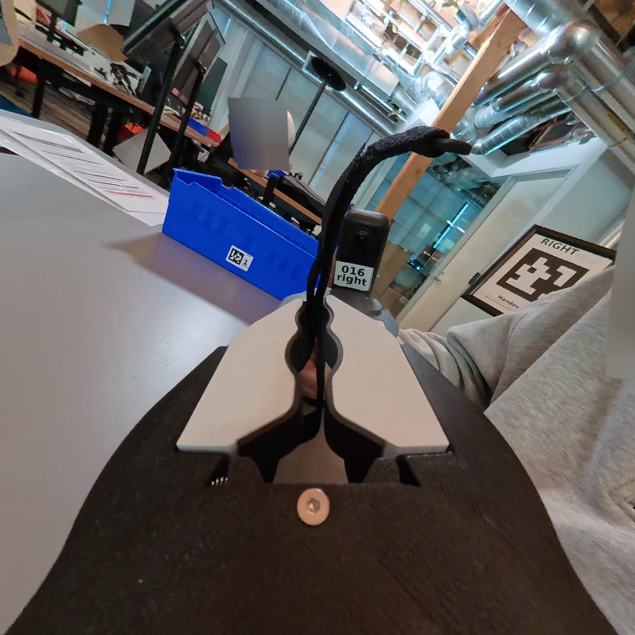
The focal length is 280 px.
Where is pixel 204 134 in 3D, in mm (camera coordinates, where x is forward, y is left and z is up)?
(3938, 1612, 2600)

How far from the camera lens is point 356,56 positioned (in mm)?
4262

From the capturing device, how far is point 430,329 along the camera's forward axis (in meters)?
3.342

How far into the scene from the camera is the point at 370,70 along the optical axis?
4.336 metres

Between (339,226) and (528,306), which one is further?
(528,306)

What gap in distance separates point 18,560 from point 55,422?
6.8cm

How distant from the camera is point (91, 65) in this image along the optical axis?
6.570 feet

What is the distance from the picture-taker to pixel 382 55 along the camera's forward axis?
3.696 meters

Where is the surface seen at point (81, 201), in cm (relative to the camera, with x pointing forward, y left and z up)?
(39.4, 33.6, 16.5)

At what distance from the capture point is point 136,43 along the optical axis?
785 mm

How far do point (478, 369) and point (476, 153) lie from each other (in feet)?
14.073

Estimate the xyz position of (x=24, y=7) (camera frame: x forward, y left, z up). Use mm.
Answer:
(2467, 2599, 2751)

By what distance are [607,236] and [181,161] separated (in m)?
4.531

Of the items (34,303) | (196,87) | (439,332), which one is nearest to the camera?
(34,303)

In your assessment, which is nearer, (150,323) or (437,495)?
(437,495)

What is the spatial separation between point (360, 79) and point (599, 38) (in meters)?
3.688

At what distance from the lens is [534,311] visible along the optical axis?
356mm

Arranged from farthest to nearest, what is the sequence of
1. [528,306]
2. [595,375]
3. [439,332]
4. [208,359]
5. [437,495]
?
[439,332] → [528,306] → [595,375] → [208,359] → [437,495]

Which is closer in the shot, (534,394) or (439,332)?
(534,394)

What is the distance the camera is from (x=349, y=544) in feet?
0.148

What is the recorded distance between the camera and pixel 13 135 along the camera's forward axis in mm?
433

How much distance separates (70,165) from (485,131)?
14.589ft

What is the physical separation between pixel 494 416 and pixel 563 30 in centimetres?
272.6
